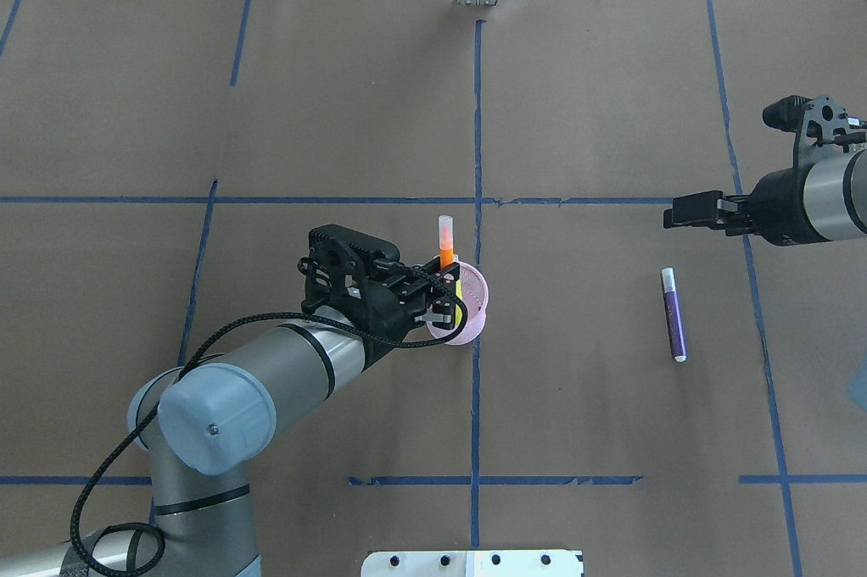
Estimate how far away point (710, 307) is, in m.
0.846
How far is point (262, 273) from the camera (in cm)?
85.4
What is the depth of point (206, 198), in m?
0.893
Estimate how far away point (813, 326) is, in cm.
83.2
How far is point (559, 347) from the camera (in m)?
0.820
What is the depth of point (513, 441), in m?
0.771
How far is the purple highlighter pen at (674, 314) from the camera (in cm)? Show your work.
Real size ≈ 13.8 cm
Opposite edges: (665, 267), (682, 362)
Size in pixels = sqrt((682 - 665)^2 + (362 - 267)^2) = 97 px
Focal length ≈ 590 px
Distance from the camera = focal length * real size / size in pixels = 590 * 13.8 / 97 = 83.9 cm
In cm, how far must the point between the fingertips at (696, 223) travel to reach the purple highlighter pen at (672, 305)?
16.8
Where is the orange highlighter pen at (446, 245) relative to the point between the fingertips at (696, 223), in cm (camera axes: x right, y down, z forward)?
-29.3, 2.8, -3.5
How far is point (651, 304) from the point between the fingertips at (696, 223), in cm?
17.7
